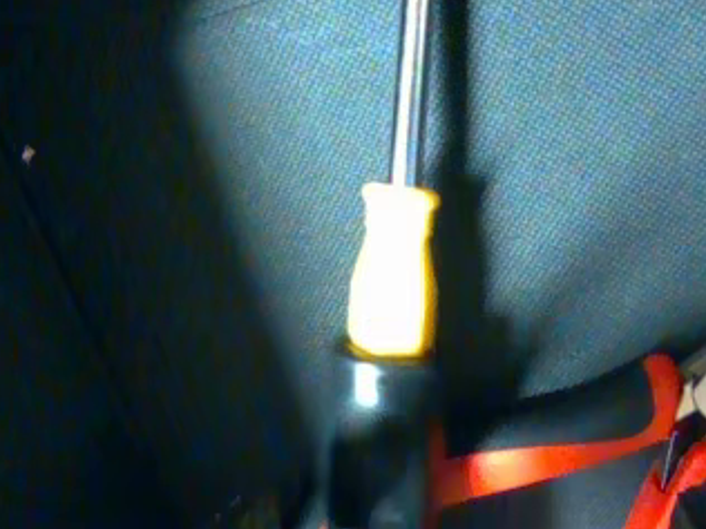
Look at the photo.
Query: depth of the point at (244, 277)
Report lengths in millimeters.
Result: 127
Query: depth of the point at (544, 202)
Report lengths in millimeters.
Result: 115
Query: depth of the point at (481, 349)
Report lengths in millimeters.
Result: 125
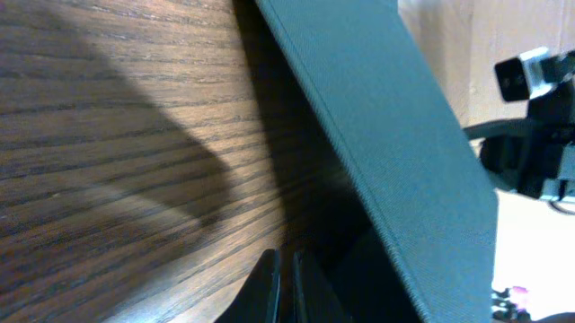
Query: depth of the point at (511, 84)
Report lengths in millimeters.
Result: 272
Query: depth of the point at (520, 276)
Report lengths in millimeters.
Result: 846
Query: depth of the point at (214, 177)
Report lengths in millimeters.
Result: 105
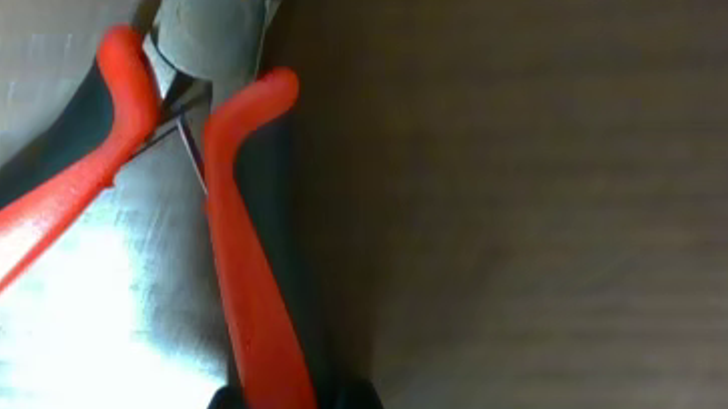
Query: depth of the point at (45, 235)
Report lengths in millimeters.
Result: 81
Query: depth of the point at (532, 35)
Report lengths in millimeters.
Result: 84
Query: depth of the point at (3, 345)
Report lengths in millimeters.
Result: 94
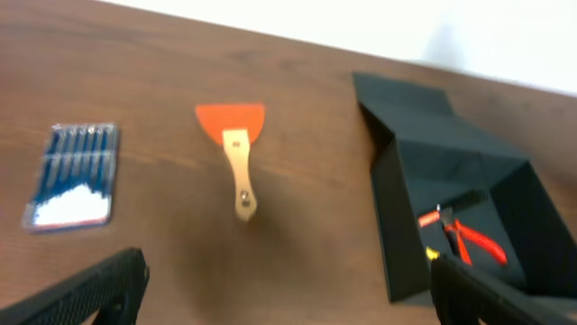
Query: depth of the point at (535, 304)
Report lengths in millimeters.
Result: 62
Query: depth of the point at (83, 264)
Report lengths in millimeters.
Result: 287
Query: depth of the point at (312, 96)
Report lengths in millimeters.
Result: 499
